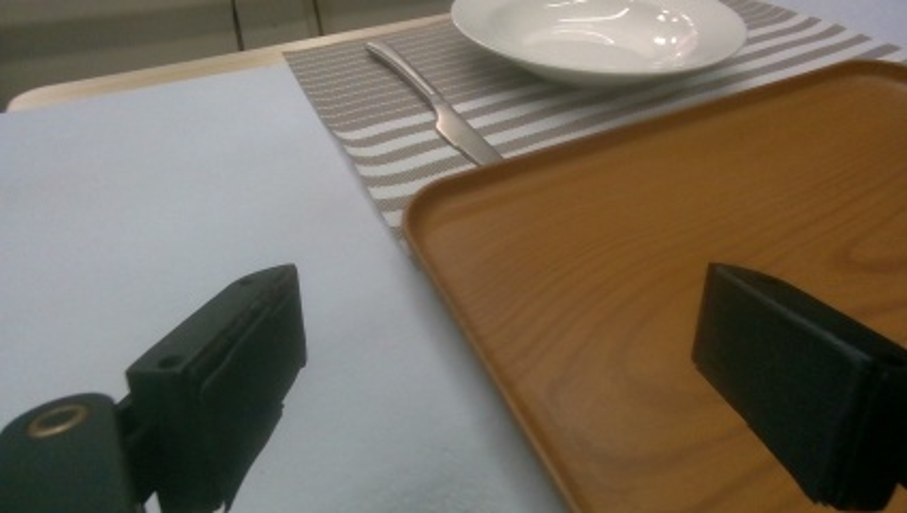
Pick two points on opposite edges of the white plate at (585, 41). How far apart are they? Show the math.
Real size: about 17.5 cm
Opposite edges: (478, 42), (743, 42)
Apparent size = 743 - 478 = 265 px
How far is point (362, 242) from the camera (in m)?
0.22
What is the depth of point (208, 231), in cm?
22.8
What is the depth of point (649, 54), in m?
0.35
